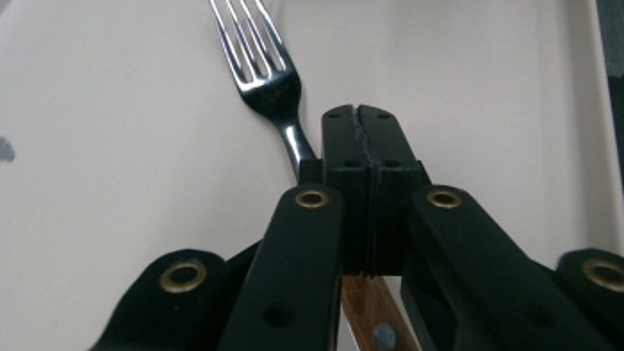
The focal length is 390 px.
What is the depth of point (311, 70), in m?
0.156
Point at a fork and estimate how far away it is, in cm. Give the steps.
Location: (264, 73)
Edge pixels: (238, 86), (290, 63)
Span in the image = sqrt((290 - 238)^2 + (86 - 63)^2) = 57 px
Physical span ≈ 2.3 cm
Depth = focal length * physical span / span in the image = 390 * 2.3 / 57 = 15.7 cm
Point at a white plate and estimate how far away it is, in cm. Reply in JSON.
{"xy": [441, 34], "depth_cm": 15.9}
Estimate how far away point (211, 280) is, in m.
0.060
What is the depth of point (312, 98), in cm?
15.0
